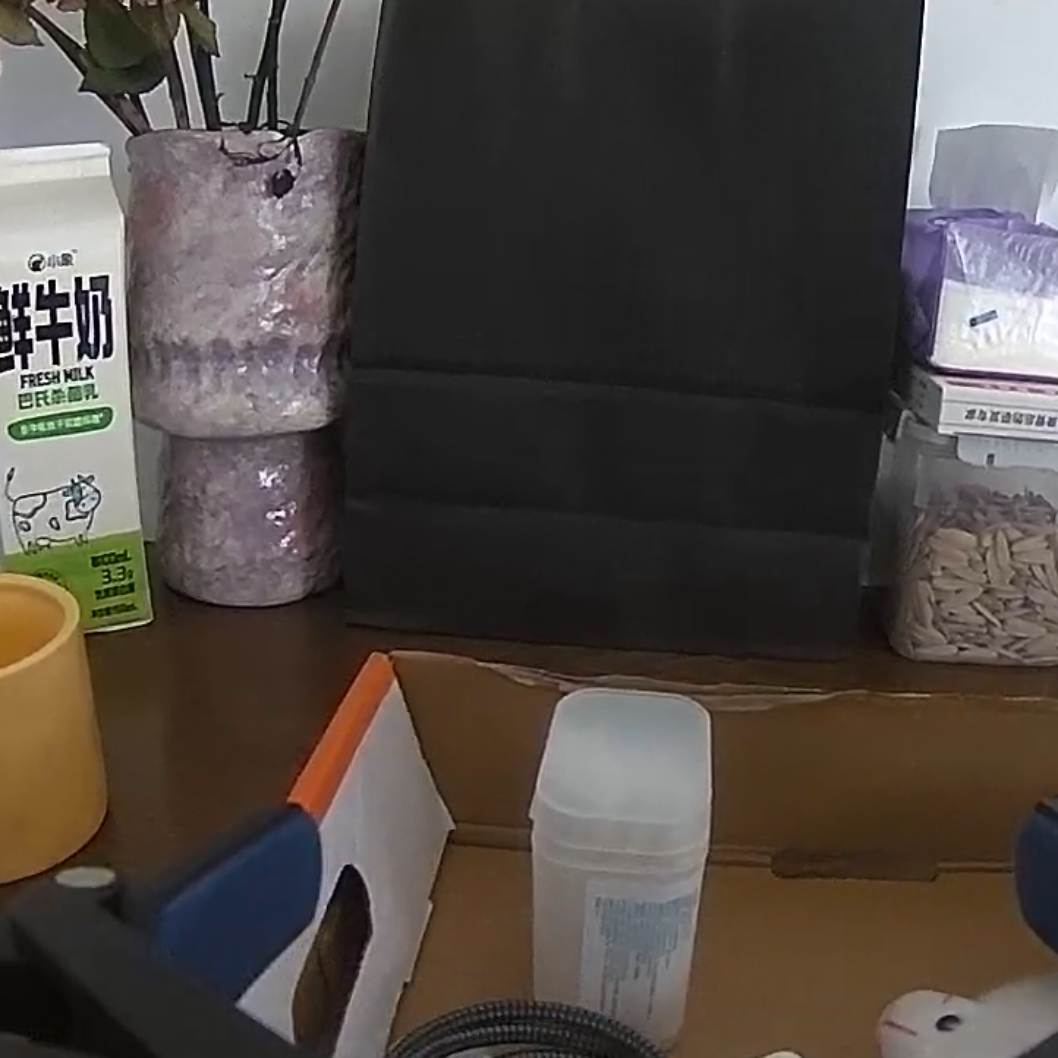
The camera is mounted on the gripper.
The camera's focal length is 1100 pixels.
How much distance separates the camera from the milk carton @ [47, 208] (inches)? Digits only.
16.7
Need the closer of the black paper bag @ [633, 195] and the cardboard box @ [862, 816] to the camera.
cardboard box
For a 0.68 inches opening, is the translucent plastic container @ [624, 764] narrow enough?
No
